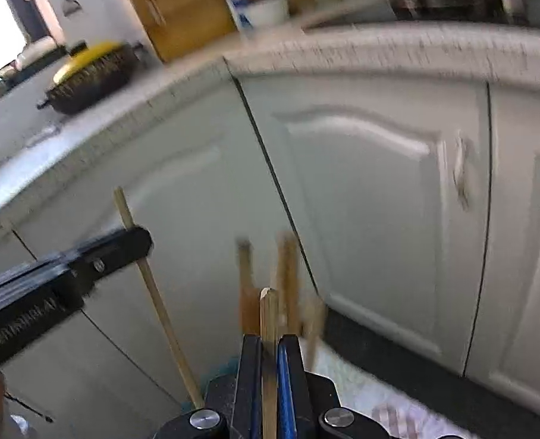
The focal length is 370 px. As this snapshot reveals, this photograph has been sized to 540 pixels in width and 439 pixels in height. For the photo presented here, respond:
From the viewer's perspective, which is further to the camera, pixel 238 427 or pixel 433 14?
pixel 433 14

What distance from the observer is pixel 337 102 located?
0.522 metres

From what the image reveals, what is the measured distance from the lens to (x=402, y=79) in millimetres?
413

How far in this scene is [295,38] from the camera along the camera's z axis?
519 millimetres

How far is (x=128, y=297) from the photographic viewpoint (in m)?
0.621

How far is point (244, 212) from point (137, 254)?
0.575m

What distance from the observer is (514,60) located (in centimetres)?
27.4

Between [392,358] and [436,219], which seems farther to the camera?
[392,358]

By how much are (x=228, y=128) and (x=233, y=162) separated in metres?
0.069

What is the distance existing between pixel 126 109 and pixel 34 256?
0.273 metres

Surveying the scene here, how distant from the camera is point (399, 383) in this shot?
783mm

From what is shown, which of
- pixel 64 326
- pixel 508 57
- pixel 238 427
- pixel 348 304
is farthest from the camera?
pixel 348 304

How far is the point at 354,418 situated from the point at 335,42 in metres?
0.453

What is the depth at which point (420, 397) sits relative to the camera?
73.4 cm

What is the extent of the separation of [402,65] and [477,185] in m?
0.184

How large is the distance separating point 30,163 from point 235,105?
0.400 m

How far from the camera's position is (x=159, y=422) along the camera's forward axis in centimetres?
73.7

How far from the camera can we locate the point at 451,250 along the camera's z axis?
0.532 metres

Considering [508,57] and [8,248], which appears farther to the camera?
[8,248]

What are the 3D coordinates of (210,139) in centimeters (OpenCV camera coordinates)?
(-10.9, -14.8, 65.8)

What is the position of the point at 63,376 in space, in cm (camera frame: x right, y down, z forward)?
(-38.1, 28.2, 55.1)

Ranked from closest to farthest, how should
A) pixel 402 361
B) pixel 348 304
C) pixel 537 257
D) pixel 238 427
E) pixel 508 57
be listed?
pixel 238 427 < pixel 508 57 < pixel 537 257 < pixel 402 361 < pixel 348 304

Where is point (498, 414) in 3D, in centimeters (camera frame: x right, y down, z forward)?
(51.8, 41.9, 61.6)
